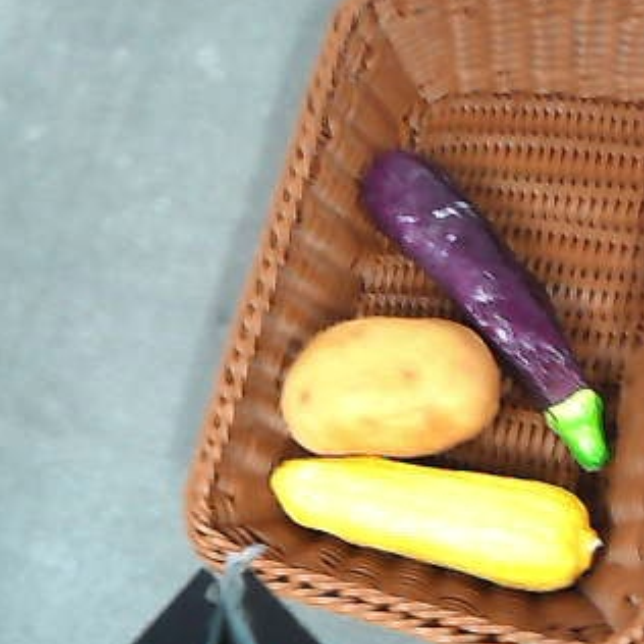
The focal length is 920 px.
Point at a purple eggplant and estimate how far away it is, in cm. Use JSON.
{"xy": [416, 204], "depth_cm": 40.4}
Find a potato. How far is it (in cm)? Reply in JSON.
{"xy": [398, 388], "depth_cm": 36.7}
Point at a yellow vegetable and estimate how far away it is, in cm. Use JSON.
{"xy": [520, 534], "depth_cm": 35.3}
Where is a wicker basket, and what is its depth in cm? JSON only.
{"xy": [602, 102], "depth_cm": 43.4}
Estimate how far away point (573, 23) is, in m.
0.409
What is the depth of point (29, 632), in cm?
47.3
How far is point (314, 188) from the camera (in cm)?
42.7
